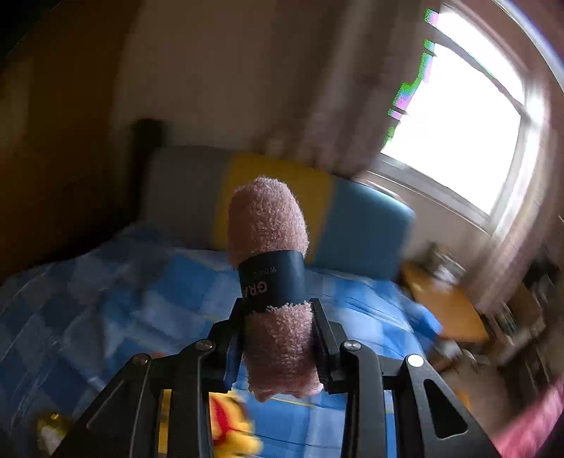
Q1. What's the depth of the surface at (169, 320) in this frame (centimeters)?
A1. 49.4 centimeters

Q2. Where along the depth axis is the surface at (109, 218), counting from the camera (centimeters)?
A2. 108.0 centimeters

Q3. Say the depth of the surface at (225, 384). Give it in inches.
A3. 2.6 inches

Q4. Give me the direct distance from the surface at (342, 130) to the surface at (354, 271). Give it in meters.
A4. 0.555 meters

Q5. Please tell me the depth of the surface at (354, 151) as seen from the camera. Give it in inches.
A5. 29.6 inches

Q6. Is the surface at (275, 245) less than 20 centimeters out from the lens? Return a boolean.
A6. true

